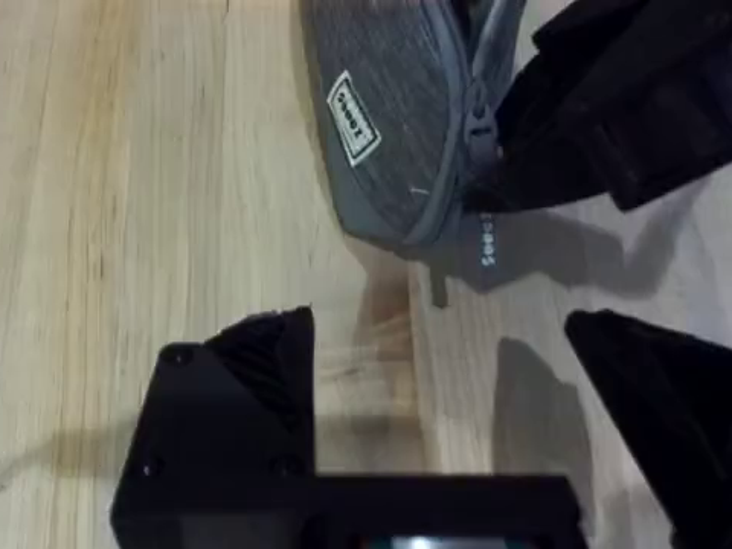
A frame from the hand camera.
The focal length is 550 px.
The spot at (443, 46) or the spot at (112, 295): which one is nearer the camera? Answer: the spot at (443, 46)
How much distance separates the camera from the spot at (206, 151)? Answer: 27.7cm
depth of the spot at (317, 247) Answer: 27.1cm
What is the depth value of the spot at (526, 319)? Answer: 27.6cm
